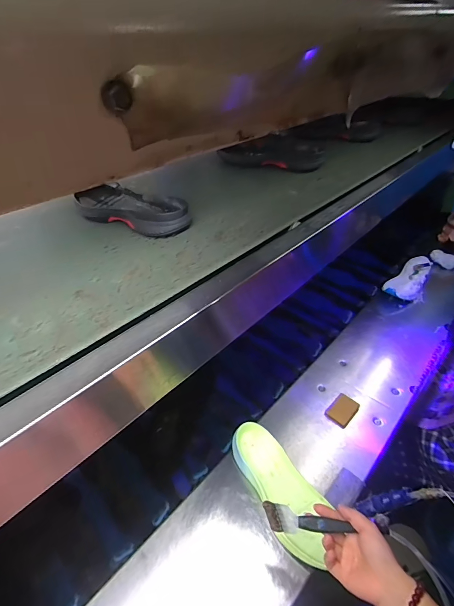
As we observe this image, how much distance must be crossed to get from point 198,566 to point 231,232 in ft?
1.899

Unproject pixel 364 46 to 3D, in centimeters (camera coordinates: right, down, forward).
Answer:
(10.7, -20.0, 26.1)

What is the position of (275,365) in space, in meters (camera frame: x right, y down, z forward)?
(0.143, 0.183, 1.001)

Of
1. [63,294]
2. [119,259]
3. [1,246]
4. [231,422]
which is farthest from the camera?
[231,422]

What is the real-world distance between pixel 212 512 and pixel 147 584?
0.473ft

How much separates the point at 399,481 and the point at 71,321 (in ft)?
3.635

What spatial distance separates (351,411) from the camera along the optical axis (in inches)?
31.22

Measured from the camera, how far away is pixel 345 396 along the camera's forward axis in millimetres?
815

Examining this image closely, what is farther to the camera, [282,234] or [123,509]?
[123,509]

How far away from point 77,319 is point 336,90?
374 mm

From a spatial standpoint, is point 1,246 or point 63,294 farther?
point 1,246

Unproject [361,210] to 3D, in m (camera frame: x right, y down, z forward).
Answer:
(0.520, -0.357, 1.301)

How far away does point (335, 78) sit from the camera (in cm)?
25.4

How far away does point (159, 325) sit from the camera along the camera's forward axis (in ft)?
1.306

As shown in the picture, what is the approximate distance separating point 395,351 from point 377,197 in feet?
1.899

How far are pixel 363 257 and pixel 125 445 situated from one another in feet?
3.432

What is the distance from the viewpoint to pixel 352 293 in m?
1.320

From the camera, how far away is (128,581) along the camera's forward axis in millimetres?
562

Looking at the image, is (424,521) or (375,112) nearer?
(424,521)

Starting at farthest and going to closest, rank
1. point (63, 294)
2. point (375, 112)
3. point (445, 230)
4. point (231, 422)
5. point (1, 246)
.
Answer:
point (445, 230)
point (375, 112)
point (231, 422)
point (1, 246)
point (63, 294)

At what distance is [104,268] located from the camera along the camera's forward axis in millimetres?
536

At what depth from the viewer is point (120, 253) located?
0.577 metres

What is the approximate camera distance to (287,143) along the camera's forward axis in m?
1.000
